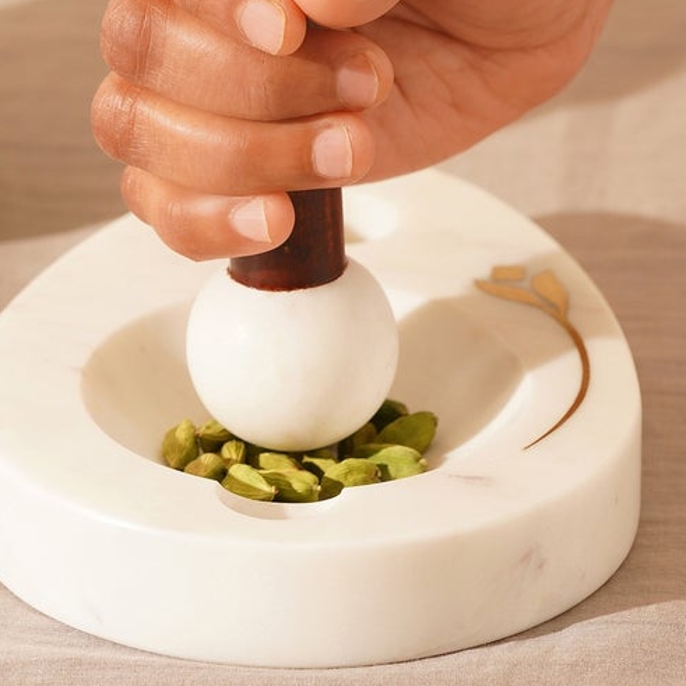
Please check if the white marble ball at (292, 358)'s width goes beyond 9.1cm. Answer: No
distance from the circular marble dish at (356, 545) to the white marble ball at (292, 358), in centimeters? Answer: Just about 4cm.
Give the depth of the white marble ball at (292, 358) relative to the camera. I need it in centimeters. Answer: I'd estimate 59cm.
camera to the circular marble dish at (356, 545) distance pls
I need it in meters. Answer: Depth: 0.57m.
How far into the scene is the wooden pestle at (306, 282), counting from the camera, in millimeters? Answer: About 601mm.
